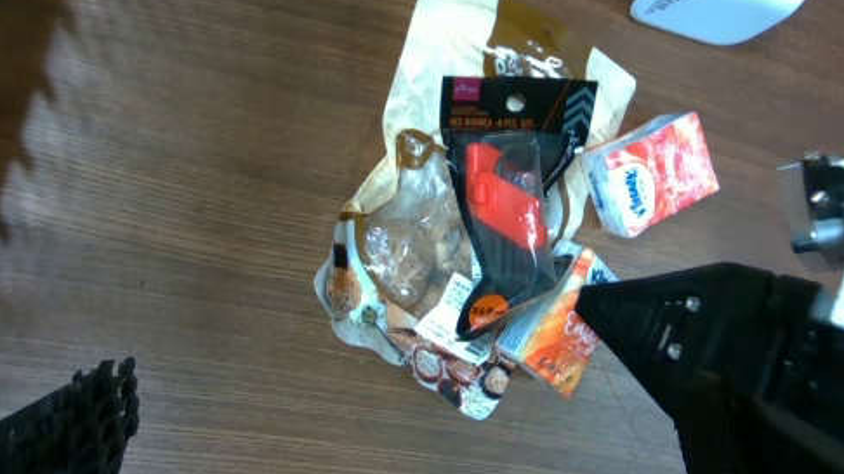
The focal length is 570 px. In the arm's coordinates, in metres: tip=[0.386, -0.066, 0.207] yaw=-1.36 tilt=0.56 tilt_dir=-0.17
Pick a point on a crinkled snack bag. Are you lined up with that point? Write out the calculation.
Crinkled snack bag: at (398, 273)
Where the gripper would land: (307, 292)
Offset right in the image ≈ 0.043 m
Offset up in the image ≈ 0.011 m
Image right, in the arm's axes = (cos(yaw), sin(yaw)) = (cos(-1.36), sin(-1.36)) = (0.209, -0.978)
Image up, in the arm's axes = (-sin(yaw), cos(yaw)) = (0.978, 0.209)
Move = offset right × image right + offset up × image up = 0.043 × (0.209, -0.978) + 0.011 × (0.978, 0.209) = (0.020, -0.040) m
New position = tip + move = (0.386, -0.066) + (0.020, -0.040) = (0.406, -0.106) m
Distance to move = √(0.020² + (-0.040)²) = 0.045 m
Lined up (within 0.02 m)? 0.045 ≥ 0.02, so no
